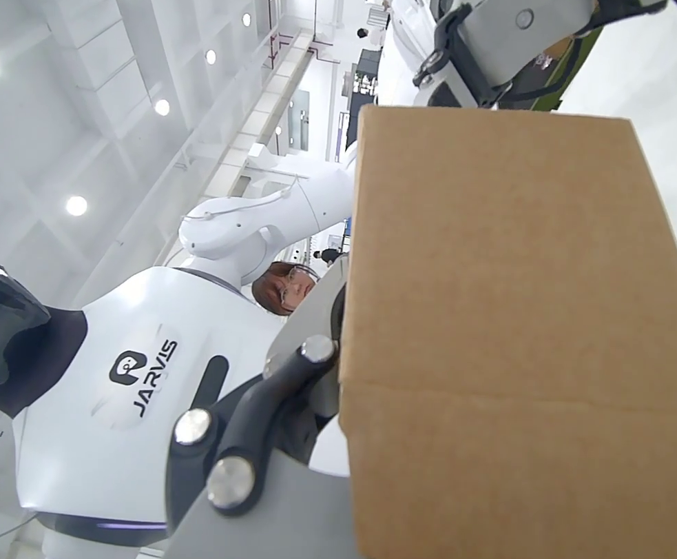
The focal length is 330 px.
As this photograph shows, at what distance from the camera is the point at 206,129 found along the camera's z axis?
5.649 meters

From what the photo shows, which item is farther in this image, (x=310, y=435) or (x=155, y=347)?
(x=155, y=347)

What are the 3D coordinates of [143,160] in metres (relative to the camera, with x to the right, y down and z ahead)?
(-2.835, -1.708, 4.713)

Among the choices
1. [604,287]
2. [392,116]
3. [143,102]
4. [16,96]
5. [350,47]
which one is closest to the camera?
[604,287]

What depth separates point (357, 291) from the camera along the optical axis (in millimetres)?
66

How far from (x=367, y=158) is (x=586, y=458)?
0.076m

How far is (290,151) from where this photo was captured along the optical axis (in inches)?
255.44

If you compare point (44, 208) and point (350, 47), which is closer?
point (44, 208)

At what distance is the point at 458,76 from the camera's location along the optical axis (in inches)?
5.46

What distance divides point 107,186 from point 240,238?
490.8cm

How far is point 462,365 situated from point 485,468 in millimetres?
16

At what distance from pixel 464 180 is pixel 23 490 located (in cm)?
47.4

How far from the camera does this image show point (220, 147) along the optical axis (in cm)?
590.7

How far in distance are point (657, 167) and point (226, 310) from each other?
1.680 ft

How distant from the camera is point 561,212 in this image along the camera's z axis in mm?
69

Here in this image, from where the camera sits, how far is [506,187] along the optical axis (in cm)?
7.4

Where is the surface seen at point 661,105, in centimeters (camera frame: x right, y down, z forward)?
(35.0, -18.8, 28.9)

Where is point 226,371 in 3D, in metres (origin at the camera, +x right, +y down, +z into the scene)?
(-0.122, 0.098, 0.364)

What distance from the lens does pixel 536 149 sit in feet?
0.259

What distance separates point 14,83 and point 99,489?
15.629ft

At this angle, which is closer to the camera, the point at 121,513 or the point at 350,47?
the point at 121,513

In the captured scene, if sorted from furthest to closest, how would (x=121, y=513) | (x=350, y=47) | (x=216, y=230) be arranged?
(x=350, y=47) → (x=216, y=230) → (x=121, y=513)

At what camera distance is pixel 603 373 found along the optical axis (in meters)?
0.053
